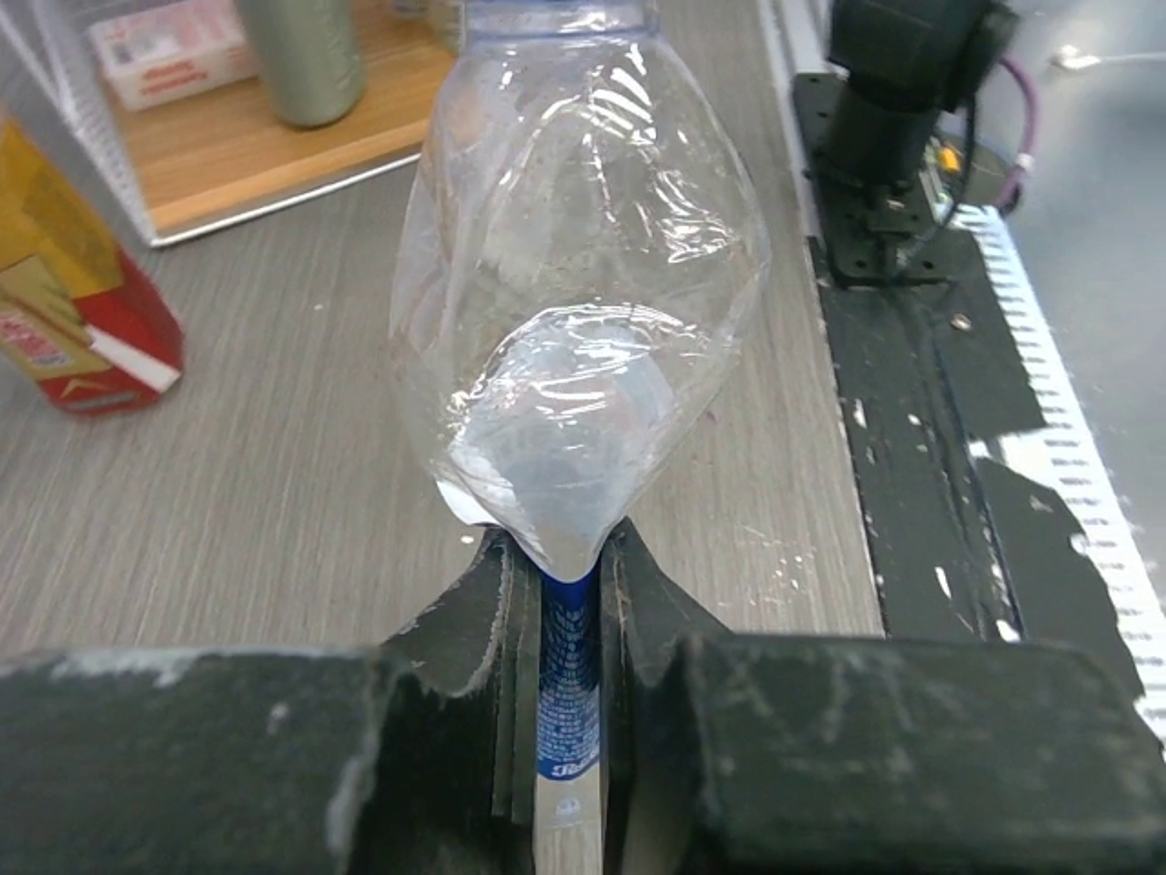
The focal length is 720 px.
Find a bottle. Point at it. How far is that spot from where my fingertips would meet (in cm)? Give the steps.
Where the fingertips would meet: at (568, 529), depth ≈ 14.9 cm
Bottle: at (585, 308), depth ≈ 9.9 cm
Forward = object depth − fingertip depth = 9.9 − 14.9 = -5.0 cm
Right of the fingertips ≈ 0.4 cm
Down from the fingertips ≈ -3.7 cm
Straight-line distance = √(forward² + right² + down²) = √((-5.0)² + 0.4² + (-3.7)²) = 6.2 cm
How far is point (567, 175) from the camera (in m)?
0.097
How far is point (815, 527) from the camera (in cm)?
34.3
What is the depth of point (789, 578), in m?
0.329
